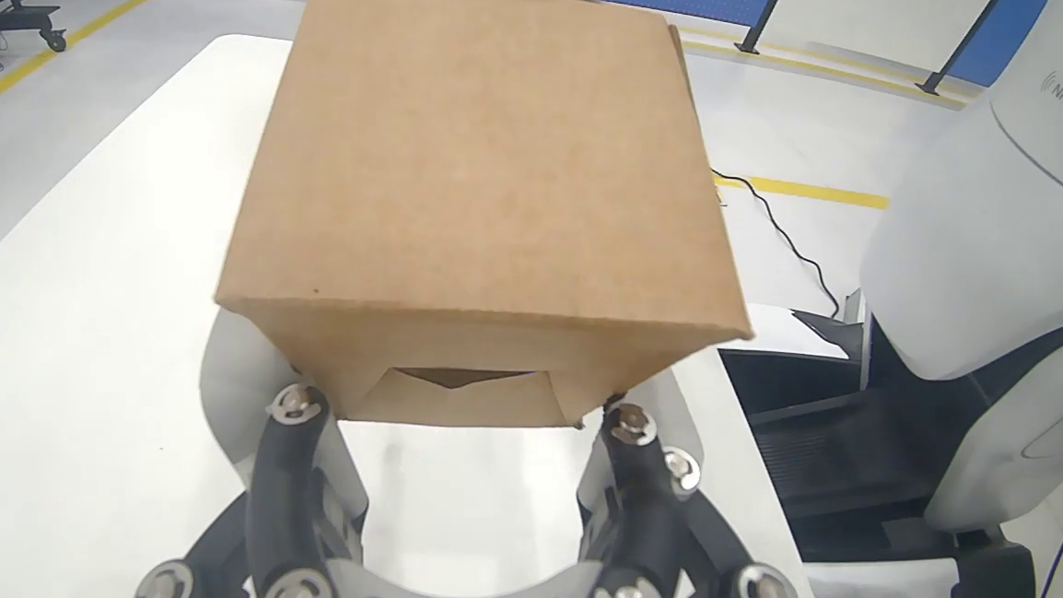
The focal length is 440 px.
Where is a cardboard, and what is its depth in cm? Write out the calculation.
Location: (479, 223)
Endpoints: (253, 168), (730, 253)
Size in pixels = √((730 − 253)² + (253 − 168)²) = 485 px
Actual size ≈ 8.3 cm
Depth = focal length × actual size / size in pixels = 440 × 8.3 / 485 = 7.5 cm
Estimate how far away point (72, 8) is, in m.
2.218
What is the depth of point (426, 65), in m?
0.082
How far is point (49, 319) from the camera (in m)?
0.294
